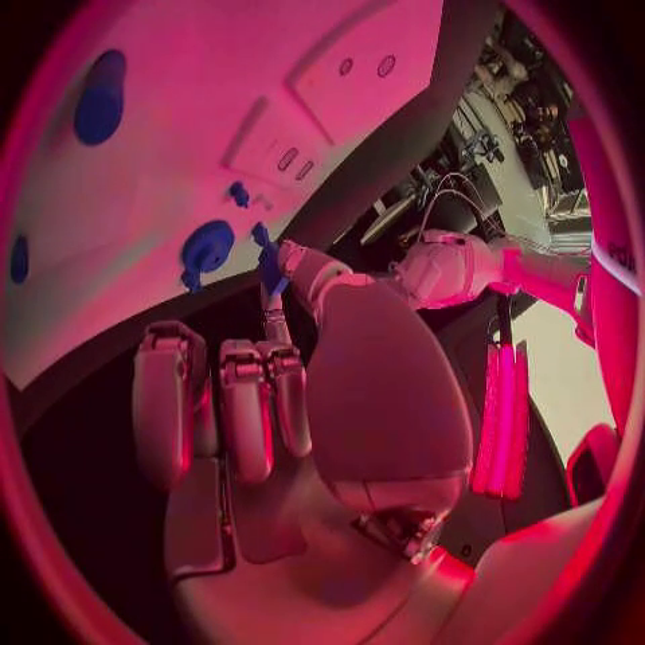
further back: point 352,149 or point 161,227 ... point 352,149
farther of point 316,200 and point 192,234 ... point 316,200
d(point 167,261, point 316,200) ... 24 cm
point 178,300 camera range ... 22 cm
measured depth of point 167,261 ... 14 cm
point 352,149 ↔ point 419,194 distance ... 132 cm
